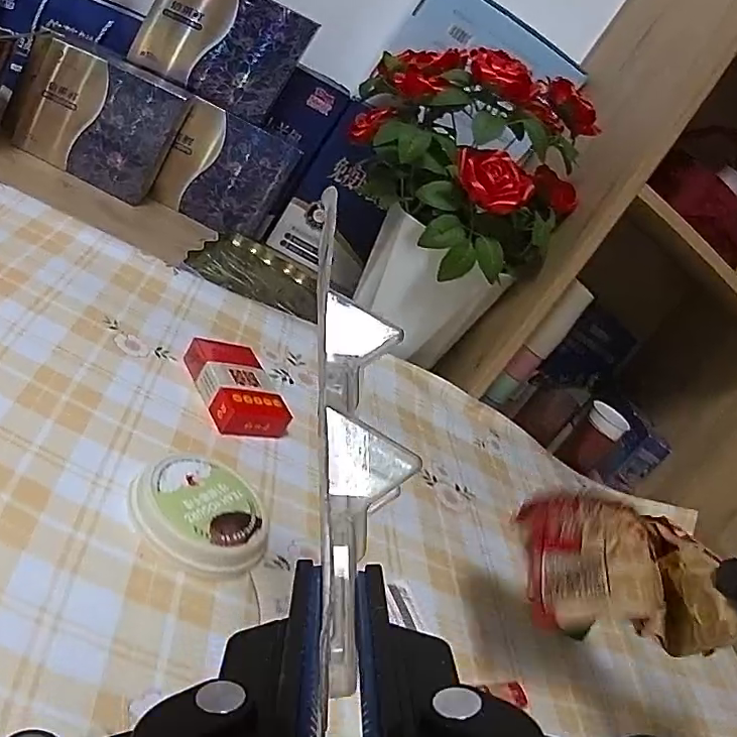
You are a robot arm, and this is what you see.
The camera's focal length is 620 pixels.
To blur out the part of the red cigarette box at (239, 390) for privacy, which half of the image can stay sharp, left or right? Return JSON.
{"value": "right"}

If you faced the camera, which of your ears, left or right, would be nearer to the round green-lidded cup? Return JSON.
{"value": "right"}

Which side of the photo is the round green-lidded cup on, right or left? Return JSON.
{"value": "left"}

